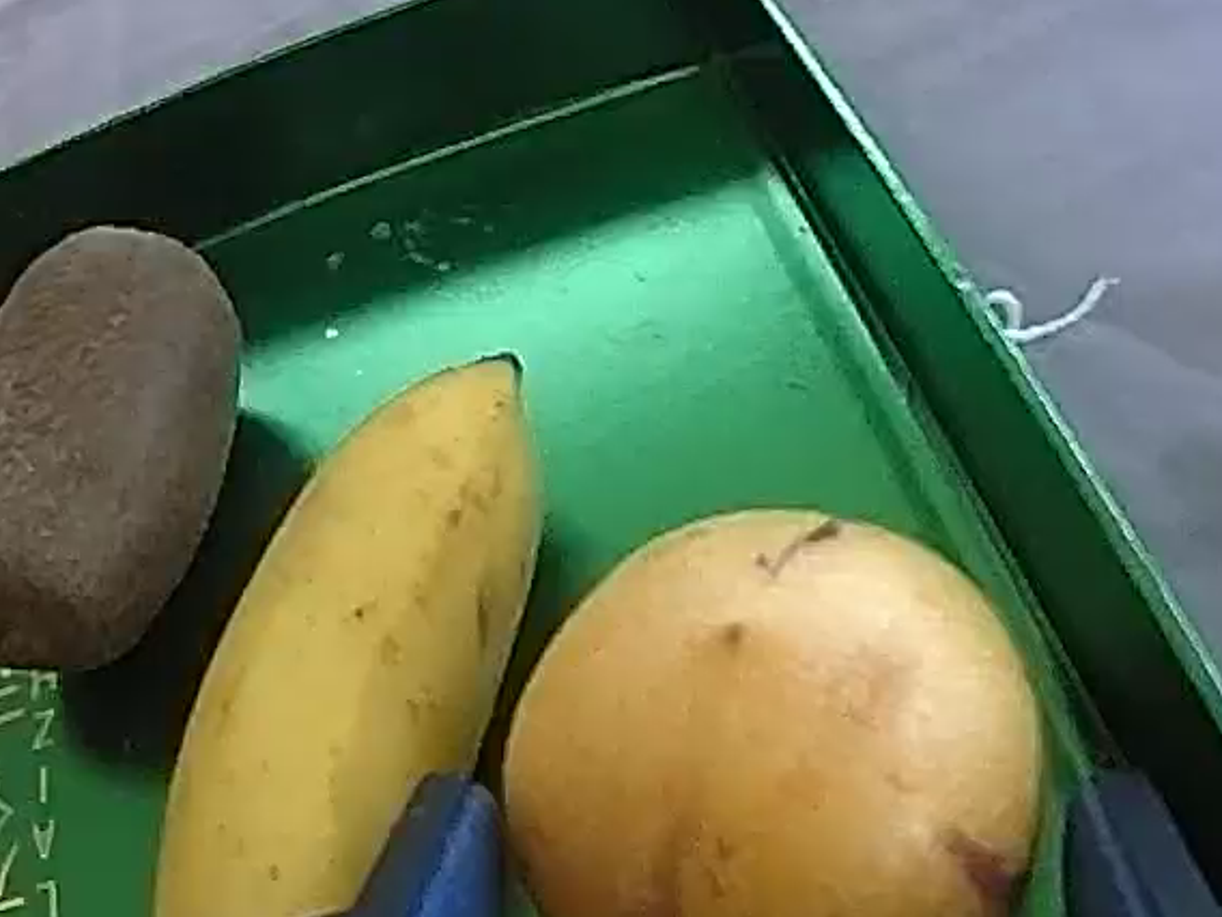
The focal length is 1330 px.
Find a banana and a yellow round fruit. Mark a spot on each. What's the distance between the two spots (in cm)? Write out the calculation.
Banana: pixel (368, 732), depth ≈ 12.8 cm
Yellow round fruit: pixel (775, 776), depth ≈ 9.5 cm
Difference across the image ≈ 4.1 cm
Depth difference = 12.8 − 9.5 = 3.3 cm
Straight-line distance = √(difference across the image² + depth difference²) = √(4.1² + 3.3²) = 5.3 cm
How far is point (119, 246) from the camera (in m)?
0.18
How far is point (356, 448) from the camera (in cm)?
15.1
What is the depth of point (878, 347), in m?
0.18
